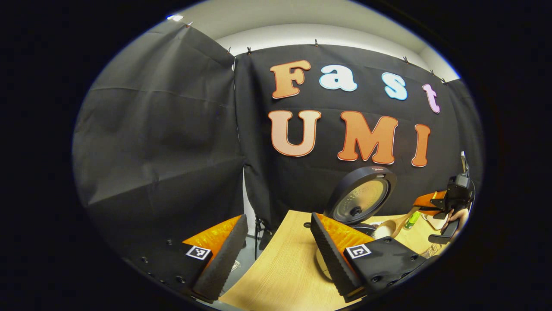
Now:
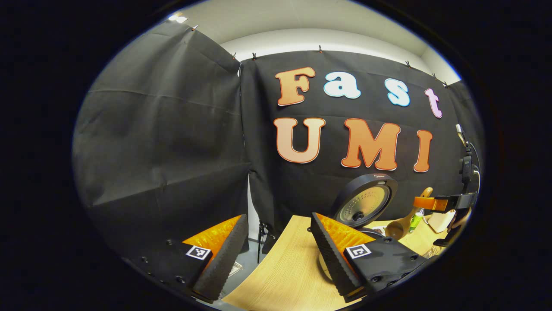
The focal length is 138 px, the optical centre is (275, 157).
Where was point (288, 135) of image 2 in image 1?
[283, 128]
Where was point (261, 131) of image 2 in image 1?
[255, 124]
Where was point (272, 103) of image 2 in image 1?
[266, 96]
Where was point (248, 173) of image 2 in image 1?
[243, 167]
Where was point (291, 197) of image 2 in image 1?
[287, 191]
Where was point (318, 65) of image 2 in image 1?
[314, 58]
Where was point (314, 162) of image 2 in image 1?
[309, 155]
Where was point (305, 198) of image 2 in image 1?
[301, 193]
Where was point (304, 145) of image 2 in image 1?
[300, 138]
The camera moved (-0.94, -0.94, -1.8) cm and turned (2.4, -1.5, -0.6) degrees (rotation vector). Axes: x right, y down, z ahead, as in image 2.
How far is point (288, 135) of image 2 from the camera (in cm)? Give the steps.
Same point in image 1: (283, 128)
Lens distortion: small
With the camera's turn undone = (283, 128) rotated by (-2.4, 1.5, 0.6) degrees = (287, 134)
Disparity in x = 287 − 288 = -1 px, too small to triangulate
Depth ≈ 89.2 cm
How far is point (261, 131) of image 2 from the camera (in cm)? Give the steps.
Same point in image 1: (255, 124)
Lens distortion: too large to triangulate
Depth ≈ 99.6 cm
